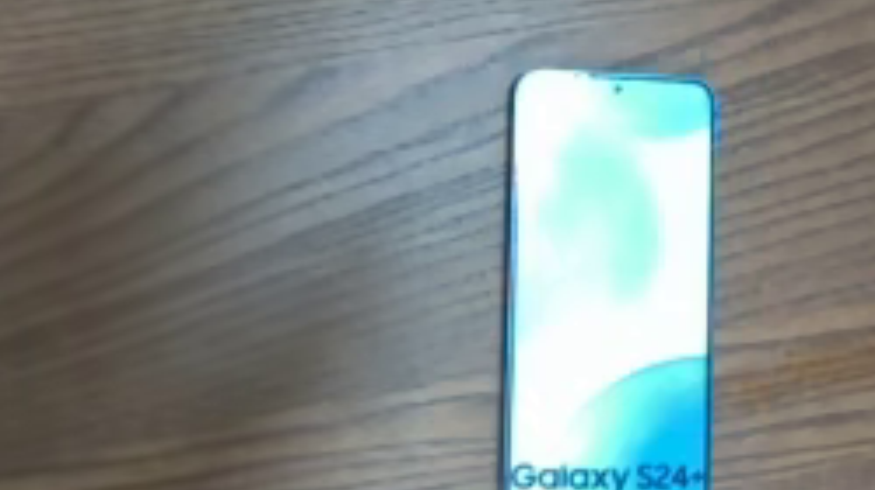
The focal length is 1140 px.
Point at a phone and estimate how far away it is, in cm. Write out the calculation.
Location: (610, 295)
Edge pixels: (510, 292), (713, 296)
Apparent span = √((713 − 510)² + (296 − 292)²) = 203 px
True span ≈ 7.5 cm
Depth = focal length × true span ÷ apparent span = 1140 × 7.5 ÷ 203 = 42.1 cm
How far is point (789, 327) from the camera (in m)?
0.428
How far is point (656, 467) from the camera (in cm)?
40.8
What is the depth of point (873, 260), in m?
0.435
